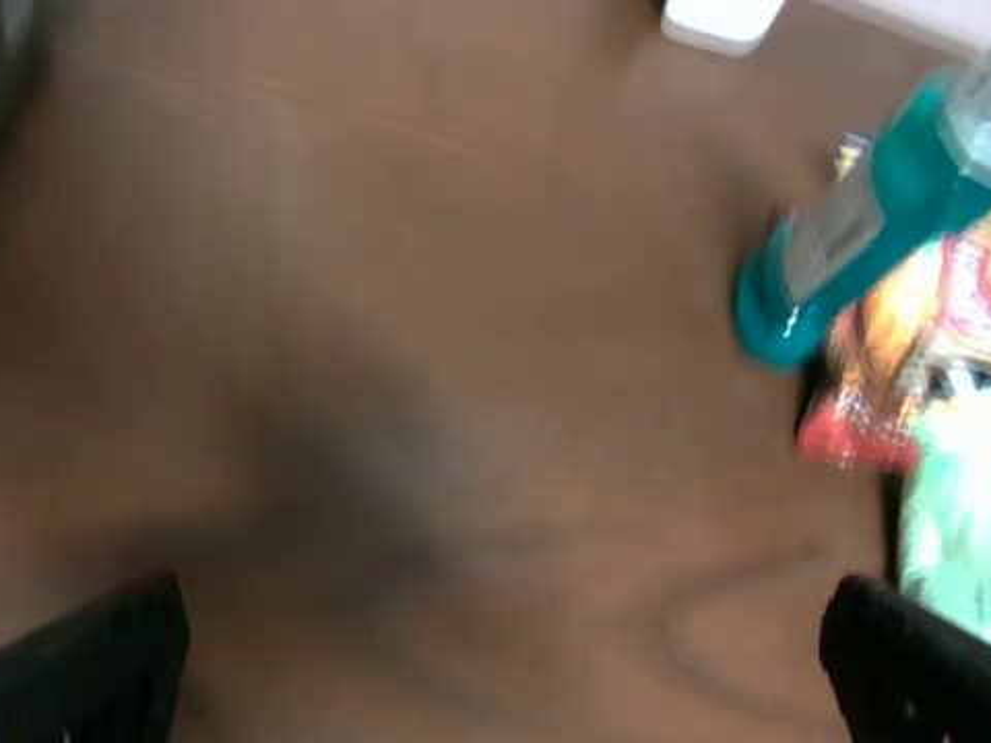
The packet seen at <961, 310> is located 38.3 cm from the end effector's fingertips.
